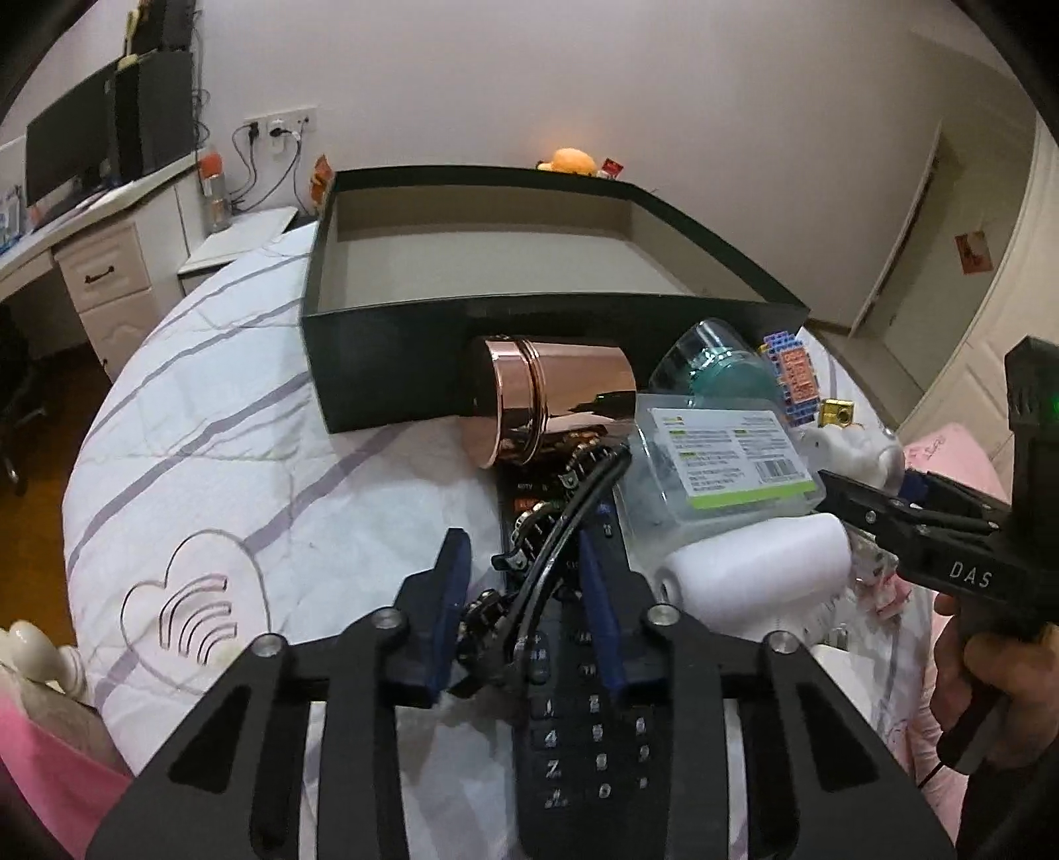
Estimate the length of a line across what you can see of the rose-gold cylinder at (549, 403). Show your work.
Actual span ≈ 3.8 cm
Opposite edges: (546, 456), (554, 342)
Apparent span = √((554 − 546)² + (456 − 342)²) = 114 px
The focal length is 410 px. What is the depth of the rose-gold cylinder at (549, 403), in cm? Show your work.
Depth = focal length × actual span ÷ apparent span = 410 × 3.8 ÷ 114 = 13.7 cm
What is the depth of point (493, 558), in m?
0.12
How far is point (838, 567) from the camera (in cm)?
9.0
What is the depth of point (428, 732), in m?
0.09
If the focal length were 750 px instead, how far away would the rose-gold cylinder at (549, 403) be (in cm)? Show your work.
Depth = focal length × actual span ÷ apparent span = 750 × 3.8 ÷ 114 = 25.0 cm
